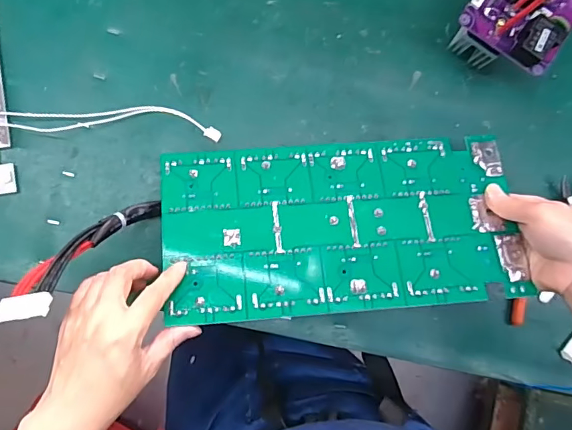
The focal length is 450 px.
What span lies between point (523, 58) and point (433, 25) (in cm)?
9.9

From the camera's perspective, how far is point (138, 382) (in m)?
0.300

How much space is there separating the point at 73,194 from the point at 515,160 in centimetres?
42.3

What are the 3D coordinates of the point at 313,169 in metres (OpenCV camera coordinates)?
(0.022, -0.038, 0.382)

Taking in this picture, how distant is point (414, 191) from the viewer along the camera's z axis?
1.264ft

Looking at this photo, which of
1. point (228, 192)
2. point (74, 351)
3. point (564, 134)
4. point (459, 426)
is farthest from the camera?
point (459, 426)

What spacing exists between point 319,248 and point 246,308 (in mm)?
74

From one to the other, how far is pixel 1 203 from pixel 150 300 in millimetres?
195

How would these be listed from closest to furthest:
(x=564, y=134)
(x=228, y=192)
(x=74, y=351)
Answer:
1. (x=74, y=351)
2. (x=228, y=192)
3. (x=564, y=134)

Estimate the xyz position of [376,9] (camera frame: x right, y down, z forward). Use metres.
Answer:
(0.086, -0.198, 0.441)

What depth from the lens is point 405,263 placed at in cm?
36.5

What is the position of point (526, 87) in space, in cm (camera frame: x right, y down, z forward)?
(23.4, -12.5, 46.1)

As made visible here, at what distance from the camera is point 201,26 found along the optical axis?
0.419m

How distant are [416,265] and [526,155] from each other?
19.0 centimetres

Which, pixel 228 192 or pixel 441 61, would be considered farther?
pixel 441 61

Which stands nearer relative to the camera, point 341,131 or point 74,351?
point 74,351

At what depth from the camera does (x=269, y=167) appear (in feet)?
1.237

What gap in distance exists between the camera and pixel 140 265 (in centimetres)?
32.9

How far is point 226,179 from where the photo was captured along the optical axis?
0.370 m

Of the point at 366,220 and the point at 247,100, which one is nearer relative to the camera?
the point at 366,220

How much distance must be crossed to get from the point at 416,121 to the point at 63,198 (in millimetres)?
339

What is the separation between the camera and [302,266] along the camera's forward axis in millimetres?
355

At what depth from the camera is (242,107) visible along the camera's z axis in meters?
0.423
